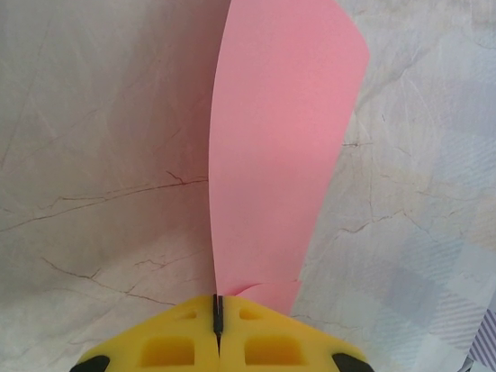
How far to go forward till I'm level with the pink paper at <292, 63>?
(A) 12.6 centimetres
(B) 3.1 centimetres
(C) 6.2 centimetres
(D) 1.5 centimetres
(C)
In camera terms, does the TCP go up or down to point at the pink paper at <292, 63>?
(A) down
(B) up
(B)
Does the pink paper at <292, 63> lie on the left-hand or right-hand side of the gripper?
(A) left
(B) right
(B)
